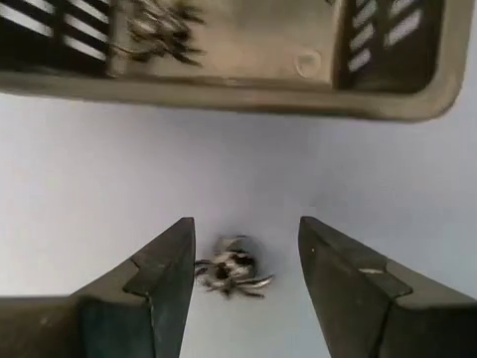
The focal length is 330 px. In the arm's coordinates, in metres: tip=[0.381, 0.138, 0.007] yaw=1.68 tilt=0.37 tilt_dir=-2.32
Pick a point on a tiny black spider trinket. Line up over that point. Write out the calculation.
Tiny black spider trinket: at (236, 270)
Going straight down, the gripper lands at: (256, 224)
Offset right in the picture ≈ -0.007 m
Offset up in the picture ≈ -0.017 m
Picture right, in the arm's axes = (cos(yaw), sin(yaw)) = (cos(1.68), sin(1.68)) = (-0.109, 0.994)
Picture up, in the arm's axes = (-sin(yaw), cos(yaw)) = (-0.994, -0.109)
Move = offset right × picture right + offset up × picture up = -0.007 × (-0.109, 0.994) + (-0.017) × (-0.994, -0.109) = (0.018, -0.005) m
Goal = tip + move = (0.381, 0.138) + (0.018, -0.005) = (0.399, 0.133) m
Length of the move = √(0.018² + (-0.005)²) = 0.019 m
Lined up before moving (within 0.02 m)? 0.019 < 0.02, so yes
